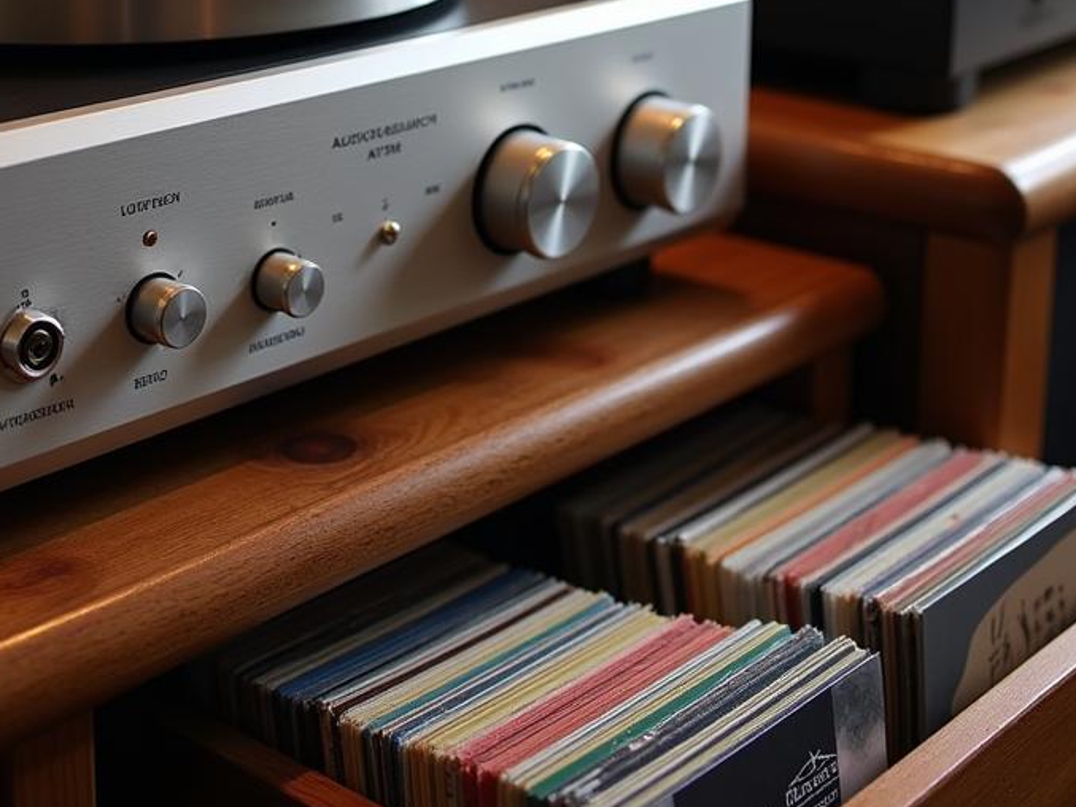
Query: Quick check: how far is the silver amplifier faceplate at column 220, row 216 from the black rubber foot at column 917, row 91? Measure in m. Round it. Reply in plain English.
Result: 0.5 m or so.
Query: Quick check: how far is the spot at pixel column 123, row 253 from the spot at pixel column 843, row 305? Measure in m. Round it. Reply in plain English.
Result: 0.5 m or so.
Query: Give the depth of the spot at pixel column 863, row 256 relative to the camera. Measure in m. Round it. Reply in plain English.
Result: Somewhere near 1.5 m.
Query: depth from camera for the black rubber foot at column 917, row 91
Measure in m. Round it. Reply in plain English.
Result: Its depth is about 1.5 m.
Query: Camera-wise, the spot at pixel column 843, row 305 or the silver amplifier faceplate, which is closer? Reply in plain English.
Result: the silver amplifier faceplate
